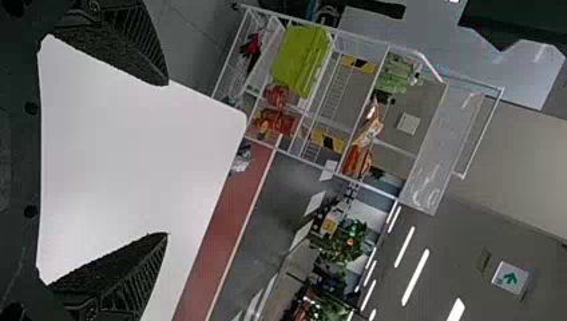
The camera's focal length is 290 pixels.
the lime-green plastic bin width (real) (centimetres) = 25
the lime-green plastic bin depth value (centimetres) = 153
